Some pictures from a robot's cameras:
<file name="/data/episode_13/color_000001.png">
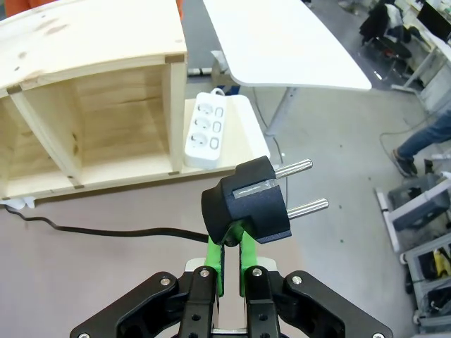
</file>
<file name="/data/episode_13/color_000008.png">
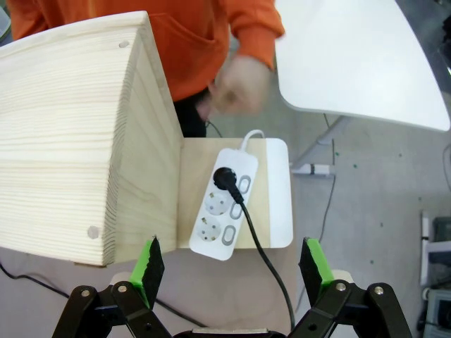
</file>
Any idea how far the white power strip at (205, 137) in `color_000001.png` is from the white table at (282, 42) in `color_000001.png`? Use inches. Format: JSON {"estimate_in": 25.6}
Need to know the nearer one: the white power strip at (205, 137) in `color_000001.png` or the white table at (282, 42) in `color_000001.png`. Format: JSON {"estimate": "white power strip"}
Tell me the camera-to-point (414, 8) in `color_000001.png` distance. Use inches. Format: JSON {"estimate_in": 85.8}
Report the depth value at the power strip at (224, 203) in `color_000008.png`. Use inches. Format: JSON {"estimate_in": 15.2}
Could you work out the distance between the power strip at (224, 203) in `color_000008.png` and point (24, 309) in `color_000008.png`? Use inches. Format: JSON {"estimate_in": 21.6}
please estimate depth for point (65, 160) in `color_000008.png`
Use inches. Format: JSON {"estimate_in": 5.8}
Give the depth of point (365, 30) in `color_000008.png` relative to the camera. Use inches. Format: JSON {"estimate_in": 25.5}
